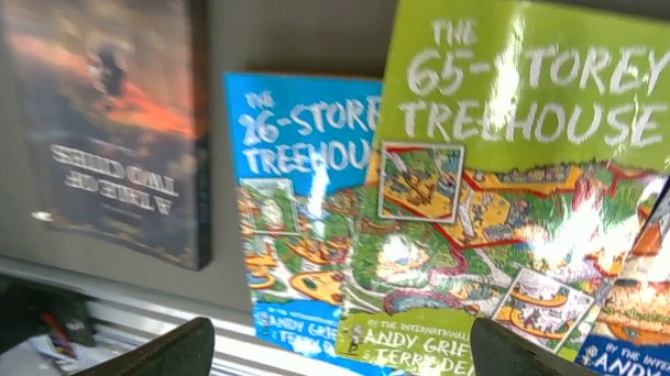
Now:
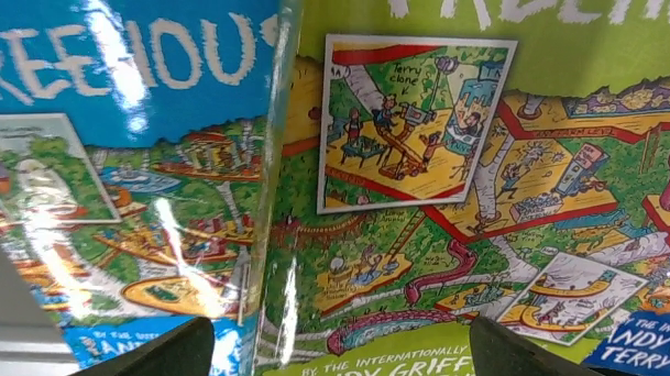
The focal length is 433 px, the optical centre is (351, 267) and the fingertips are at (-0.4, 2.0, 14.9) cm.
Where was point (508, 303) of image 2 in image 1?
[498, 303]
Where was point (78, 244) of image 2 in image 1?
[277, 246]
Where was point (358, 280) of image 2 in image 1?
[400, 261]
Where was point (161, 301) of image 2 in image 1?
[308, 289]
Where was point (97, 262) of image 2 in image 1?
[283, 258]
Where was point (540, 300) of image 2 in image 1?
[521, 305]
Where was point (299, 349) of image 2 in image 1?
[367, 301]
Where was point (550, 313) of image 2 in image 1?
[531, 318]
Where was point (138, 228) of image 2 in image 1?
[306, 239]
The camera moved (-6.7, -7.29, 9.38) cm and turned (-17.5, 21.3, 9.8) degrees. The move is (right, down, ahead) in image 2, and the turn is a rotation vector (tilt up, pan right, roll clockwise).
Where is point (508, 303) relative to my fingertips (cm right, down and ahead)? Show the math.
In image 1: (498, 303)
Lens distortion: small
With the camera's turn undone = (498, 303) rotated by (17.5, -21.3, -9.8) degrees = (325, 158)
Parallax in x = 325 - 508 = -183 px
Pixels from centre = 325 - 351 = -26 px
Depth = (focal length × move right - pixels from centre × move ahead) / parallax = (433 × (-6.7) - (-26) × 9.38) / (-183) = (-2901.1 - (-243.88)) / (-183) = -2657.22 / (-183) = 14.5 cm
Right of the camera = (x - centre x) × depth / focal length = (508 - 351) × 14.5 / 433 = 5.3 cm
Down from the camera = (y - centre y) × depth / focal length = (303 - 267) × 14.5 / 433 = 1.2 cm
From the fingertips = (right, down, depth) - fingertips = (5.3, 1.2, 14.5) - (-0.4, 2.0, 14.9) = (5.7, -0.8, -0.4) cm
Between the fingers? no
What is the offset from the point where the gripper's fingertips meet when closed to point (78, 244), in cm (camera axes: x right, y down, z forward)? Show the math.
In image 1: (277, 246)
Lens distortion: small
With the camera's turn undone = (277, 246) rotated by (17.5, -21.3, -9.8) degrees = (62, 124)
Parallax in y = 124 - 244 = -120 px
Pixels from centre = 124 - 267 = -143 px
Depth = (focal length × move down - pixels from centre × move ahead) / parallax = (433 × (-7.29) - (-143) × 9.38) / (-120) = (-3156.57 - (-1341.34)) / (-120) = -1815.23 / (-120) = 15.1 cm
Right of the camera = (x - centre x) × depth / focal length = (78 - 351) × 15.1 / 433 = -9.5 cm
Down from the camera = (y - centre y) × depth / focal length = (244 - 267) × 15.1 / 433 = -0.8 cm
From the fingertips = (right, down, depth) - fingertips = (-9.5, -0.8, 15.1) - (-0.4, 2.0, 14.9) = (-9.1, -2.8, 0.2) cm
Between the fingers? no
